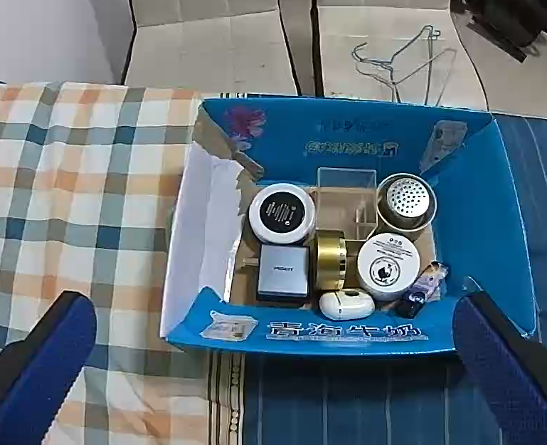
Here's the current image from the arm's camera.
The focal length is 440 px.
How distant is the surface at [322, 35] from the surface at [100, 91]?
Estimated: 66.7 cm.

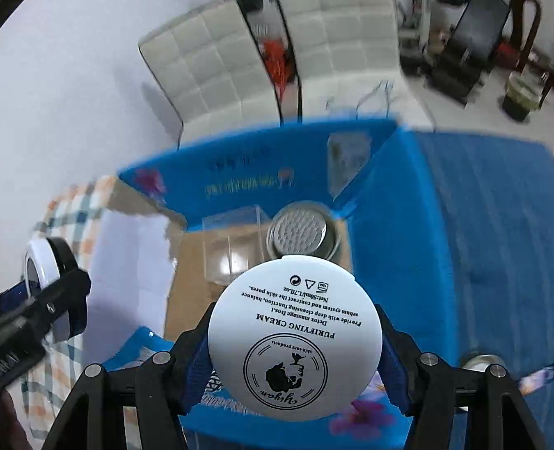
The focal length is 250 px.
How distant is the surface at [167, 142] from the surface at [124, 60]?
Estimated: 47.7 cm.

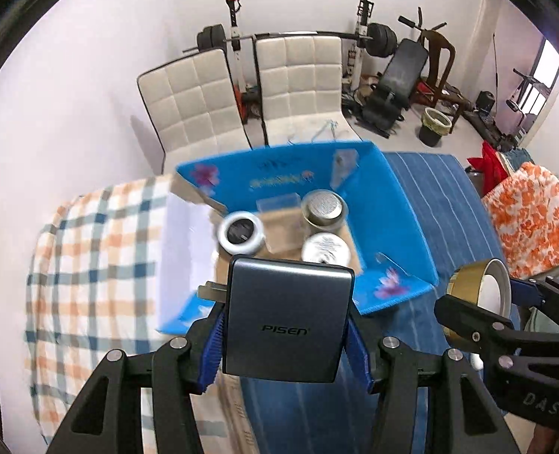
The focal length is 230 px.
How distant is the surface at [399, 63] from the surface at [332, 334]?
Estimated: 204.0 cm.

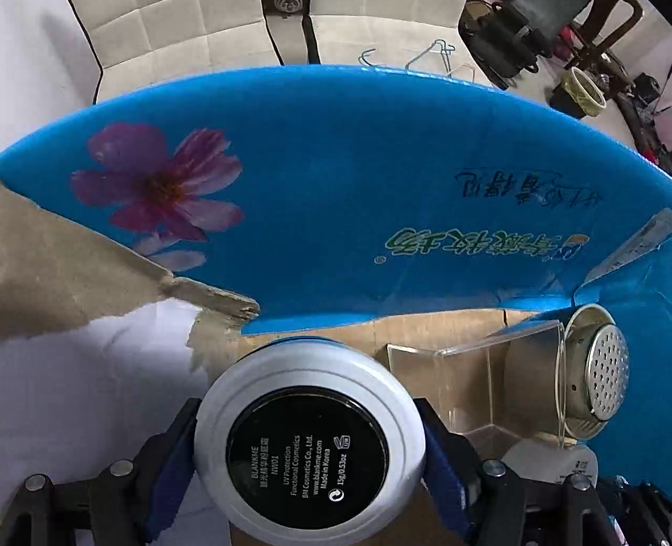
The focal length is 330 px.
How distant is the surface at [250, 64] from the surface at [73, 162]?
Estimated: 65.5 cm.

